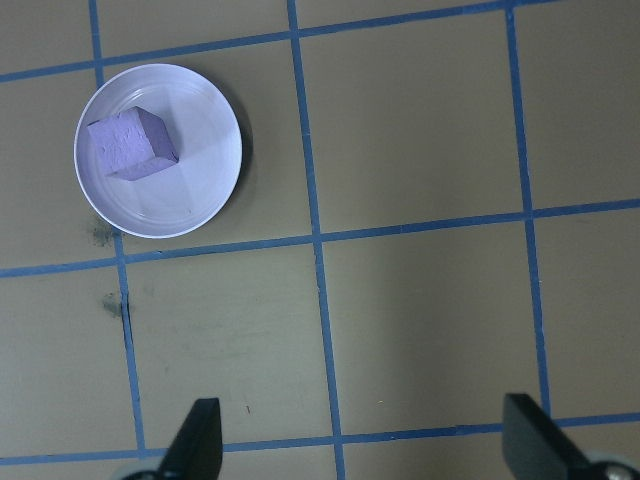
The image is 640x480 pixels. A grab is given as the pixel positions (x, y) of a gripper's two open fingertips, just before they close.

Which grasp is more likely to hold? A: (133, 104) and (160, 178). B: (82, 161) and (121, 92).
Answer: A

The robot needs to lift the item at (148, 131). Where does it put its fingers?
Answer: [[131, 185], [149, 107]]

